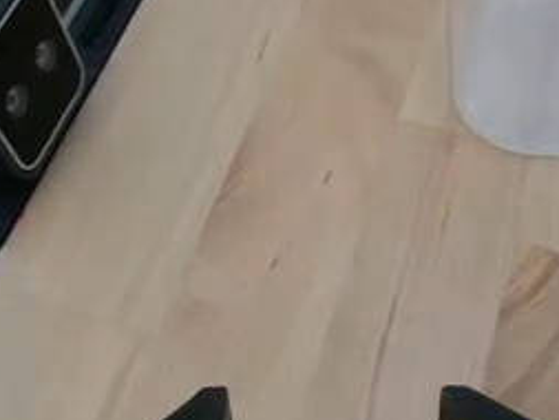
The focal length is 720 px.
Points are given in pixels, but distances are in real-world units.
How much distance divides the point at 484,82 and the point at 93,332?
0.471ft

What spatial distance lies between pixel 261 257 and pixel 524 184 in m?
0.089

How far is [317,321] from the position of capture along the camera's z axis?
0.210 m

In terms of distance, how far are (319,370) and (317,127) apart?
0.086 m

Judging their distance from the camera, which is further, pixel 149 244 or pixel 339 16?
pixel 339 16

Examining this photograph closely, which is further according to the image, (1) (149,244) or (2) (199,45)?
(2) (199,45)

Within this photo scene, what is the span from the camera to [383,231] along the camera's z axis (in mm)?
226

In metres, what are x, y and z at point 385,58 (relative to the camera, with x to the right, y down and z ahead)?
(0.038, -0.053, 0.263)

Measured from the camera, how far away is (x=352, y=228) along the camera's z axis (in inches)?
8.91

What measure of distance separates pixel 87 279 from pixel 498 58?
141mm

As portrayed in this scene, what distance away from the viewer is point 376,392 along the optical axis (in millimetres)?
198

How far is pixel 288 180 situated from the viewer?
0.236 m

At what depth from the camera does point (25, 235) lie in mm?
227

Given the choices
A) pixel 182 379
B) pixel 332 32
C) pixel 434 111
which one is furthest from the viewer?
pixel 332 32

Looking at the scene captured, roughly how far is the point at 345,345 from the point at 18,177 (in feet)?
0.369

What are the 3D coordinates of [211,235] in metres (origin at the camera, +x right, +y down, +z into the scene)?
(-0.022, 0.008, 0.226)

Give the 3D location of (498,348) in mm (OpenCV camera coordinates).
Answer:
(64, 40, 204)

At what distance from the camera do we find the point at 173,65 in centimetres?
26.3

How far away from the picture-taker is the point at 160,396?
199mm

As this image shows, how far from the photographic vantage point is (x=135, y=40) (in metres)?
0.269

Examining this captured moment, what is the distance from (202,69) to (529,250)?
0.129 meters

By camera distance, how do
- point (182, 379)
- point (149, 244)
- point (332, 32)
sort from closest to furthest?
1. point (182, 379)
2. point (149, 244)
3. point (332, 32)

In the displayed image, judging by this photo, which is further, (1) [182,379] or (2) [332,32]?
(2) [332,32]
